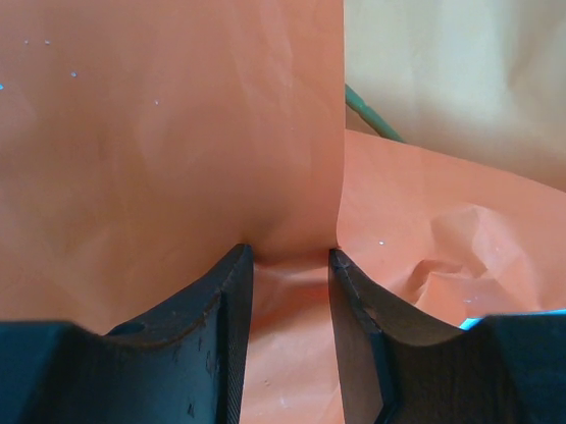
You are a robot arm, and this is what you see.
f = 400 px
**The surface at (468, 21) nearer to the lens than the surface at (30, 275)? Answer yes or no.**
no

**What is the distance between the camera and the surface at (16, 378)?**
32 millimetres

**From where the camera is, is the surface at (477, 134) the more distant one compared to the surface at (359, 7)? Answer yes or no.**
yes

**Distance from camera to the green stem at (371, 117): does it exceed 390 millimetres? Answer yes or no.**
no

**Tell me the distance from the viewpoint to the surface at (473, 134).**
181 millimetres

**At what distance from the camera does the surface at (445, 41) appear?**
166 millimetres

